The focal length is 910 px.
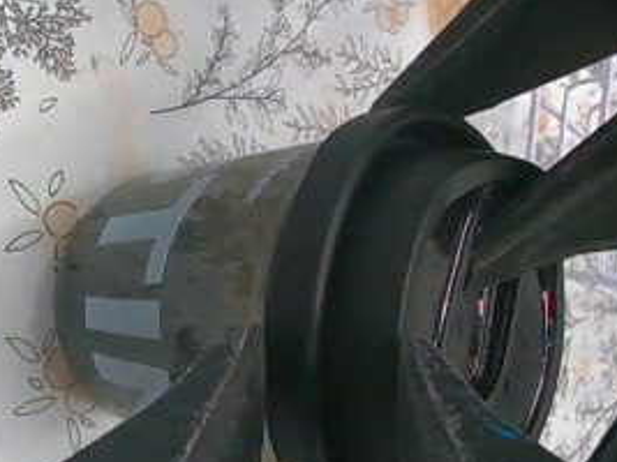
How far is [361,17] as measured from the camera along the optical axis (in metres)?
0.316

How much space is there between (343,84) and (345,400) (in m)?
0.175

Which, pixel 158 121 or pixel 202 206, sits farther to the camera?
pixel 158 121

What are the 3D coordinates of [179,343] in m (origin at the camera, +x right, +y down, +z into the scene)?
(-0.026, 0.022, 0.182)

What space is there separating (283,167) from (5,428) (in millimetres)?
98

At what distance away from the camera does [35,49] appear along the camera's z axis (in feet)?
0.733

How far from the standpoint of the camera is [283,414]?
151mm

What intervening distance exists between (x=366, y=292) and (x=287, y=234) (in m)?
0.017

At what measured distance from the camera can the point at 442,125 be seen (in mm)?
178

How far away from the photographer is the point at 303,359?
0.485 ft

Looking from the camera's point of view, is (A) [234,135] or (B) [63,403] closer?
(B) [63,403]

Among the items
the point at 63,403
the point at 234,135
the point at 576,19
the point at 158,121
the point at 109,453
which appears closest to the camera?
the point at 109,453

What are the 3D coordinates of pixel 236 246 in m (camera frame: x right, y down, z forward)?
(-0.013, 0.003, 0.172)

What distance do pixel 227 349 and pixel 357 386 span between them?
29 mm

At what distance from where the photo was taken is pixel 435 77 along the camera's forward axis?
0.183 metres

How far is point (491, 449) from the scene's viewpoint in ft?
0.304

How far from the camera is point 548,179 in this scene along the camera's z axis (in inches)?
6.58

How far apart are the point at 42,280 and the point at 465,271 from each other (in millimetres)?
110

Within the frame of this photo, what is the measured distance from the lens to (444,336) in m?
0.165

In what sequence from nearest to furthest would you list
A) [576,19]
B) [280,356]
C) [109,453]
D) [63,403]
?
[109,453] → [280,356] → [576,19] → [63,403]

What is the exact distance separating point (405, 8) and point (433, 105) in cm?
15.7

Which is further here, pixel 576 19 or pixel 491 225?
pixel 576 19

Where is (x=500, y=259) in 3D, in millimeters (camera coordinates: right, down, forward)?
(37, 6, 172)
